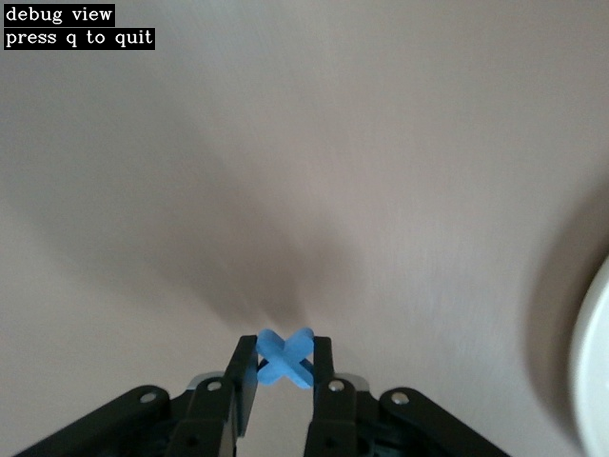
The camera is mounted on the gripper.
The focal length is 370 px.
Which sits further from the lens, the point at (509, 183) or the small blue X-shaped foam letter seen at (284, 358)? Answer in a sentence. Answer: That's the point at (509, 183).
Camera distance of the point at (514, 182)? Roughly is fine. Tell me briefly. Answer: 17 cm from the camera.
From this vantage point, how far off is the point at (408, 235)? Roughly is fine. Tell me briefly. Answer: Somewhere near 18 cm.
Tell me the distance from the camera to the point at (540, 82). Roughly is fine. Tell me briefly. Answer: Depth: 16 cm.
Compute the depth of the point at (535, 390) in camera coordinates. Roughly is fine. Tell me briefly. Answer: Estimated at 19 cm.
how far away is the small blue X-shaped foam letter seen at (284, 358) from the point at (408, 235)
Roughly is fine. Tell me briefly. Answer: Around 8 cm, point to point.
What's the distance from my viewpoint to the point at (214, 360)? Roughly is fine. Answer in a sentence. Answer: It's about 19 cm away.
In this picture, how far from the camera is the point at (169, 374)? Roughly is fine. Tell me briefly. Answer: Approximately 19 cm.
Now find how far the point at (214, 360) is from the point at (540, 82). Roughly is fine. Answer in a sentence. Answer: My estimate is 21 cm.
